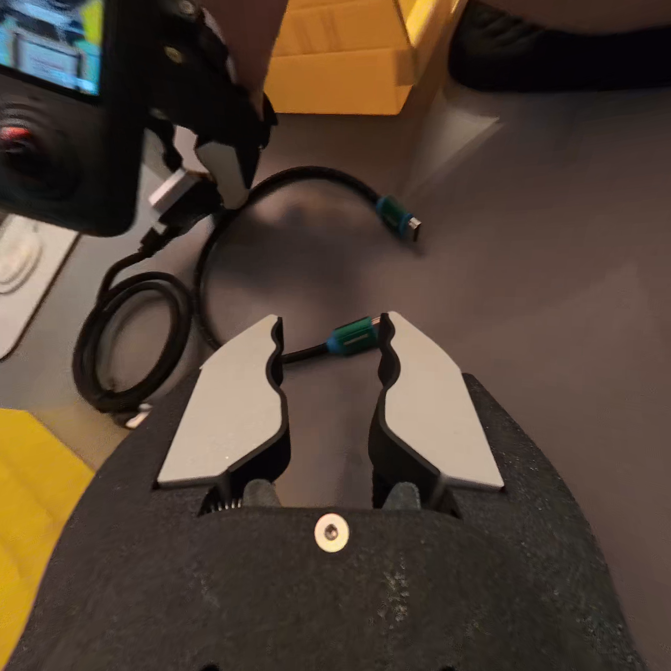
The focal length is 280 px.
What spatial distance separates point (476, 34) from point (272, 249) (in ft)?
0.716

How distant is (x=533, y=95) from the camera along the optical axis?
0.654ft

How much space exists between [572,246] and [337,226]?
0.502 feet

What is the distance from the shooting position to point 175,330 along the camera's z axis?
8.61 inches

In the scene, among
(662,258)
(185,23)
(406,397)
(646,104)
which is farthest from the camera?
(646,104)

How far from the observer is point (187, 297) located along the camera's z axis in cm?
23.4

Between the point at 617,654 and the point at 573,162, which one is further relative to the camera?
the point at 573,162

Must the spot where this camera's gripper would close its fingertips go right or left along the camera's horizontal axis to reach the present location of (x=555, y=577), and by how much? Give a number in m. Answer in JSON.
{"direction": "right", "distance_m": 0.039}

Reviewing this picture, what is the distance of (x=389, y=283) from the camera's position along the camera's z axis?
0.196 meters

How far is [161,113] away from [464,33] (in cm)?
22.9

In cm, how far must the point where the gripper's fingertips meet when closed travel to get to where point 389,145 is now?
17.4

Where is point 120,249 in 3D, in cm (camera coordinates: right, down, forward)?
(-23.3, -9.3, 30.5)

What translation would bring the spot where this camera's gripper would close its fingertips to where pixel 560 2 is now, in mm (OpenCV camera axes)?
(125, -175, 11)

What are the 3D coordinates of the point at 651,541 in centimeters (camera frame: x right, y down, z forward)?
(13.8, 9.0, 12.3)

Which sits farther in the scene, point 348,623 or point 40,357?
point 40,357

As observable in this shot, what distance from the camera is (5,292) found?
342mm

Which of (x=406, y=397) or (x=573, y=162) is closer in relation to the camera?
(x=406, y=397)

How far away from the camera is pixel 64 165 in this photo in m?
0.088

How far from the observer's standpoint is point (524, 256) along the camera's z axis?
0.565 ft

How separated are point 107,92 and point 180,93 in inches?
2.40

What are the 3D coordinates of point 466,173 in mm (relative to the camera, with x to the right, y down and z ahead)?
(93, -115, 199)

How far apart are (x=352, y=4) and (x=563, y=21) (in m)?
0.125

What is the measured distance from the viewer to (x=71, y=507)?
0.590 ft

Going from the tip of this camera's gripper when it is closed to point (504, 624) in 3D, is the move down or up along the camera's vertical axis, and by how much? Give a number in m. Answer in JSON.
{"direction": "down", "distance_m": 0.050}

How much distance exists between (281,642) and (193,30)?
0.609 feet

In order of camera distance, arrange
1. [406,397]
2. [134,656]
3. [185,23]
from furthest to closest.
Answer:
[185,23] > [406,397] > [134,656]

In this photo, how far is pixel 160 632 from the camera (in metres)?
0.039
